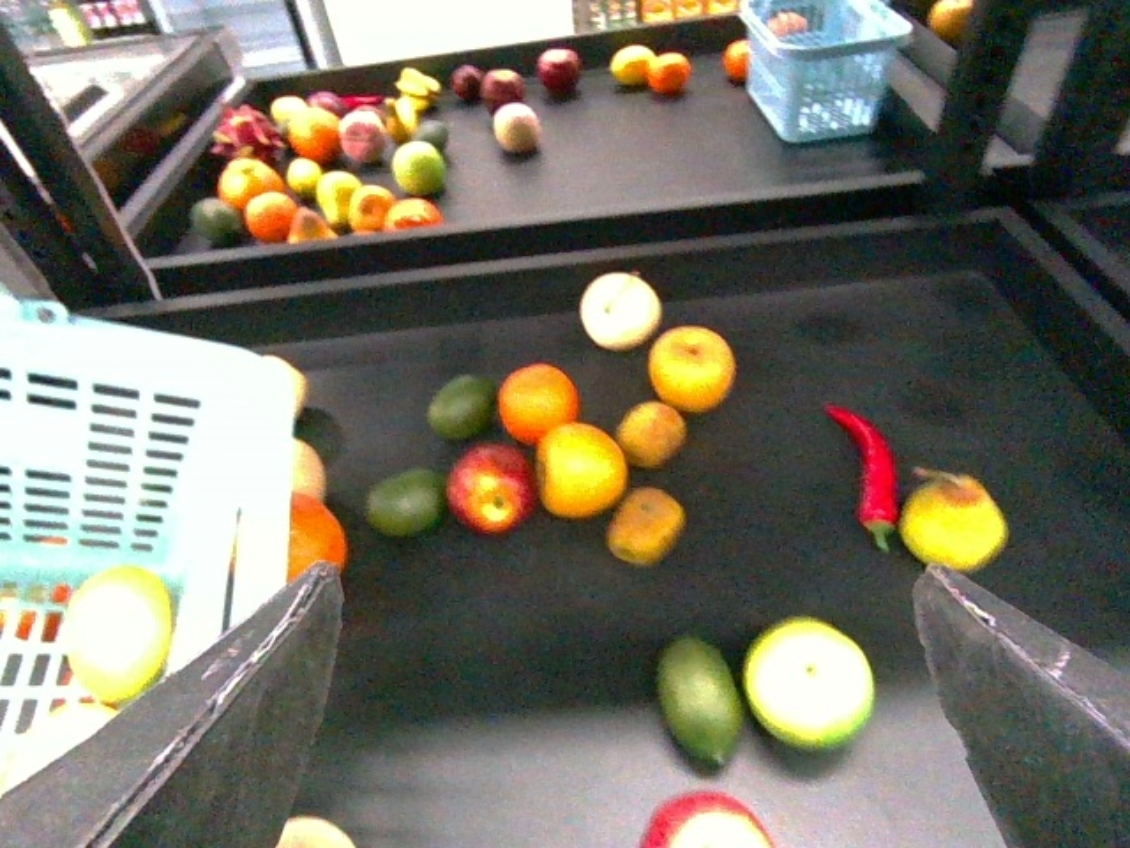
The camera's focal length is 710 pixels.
Query: Determine the distance from the red chili at (876, 472) to the shelf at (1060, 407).
Result: Around 230 mm.
Query: The cream apple: how wide?
Result: Around 92 mm.
Query: Say which is more distant from the camera: the cream apple or the red chili.
Result: The cream apple.
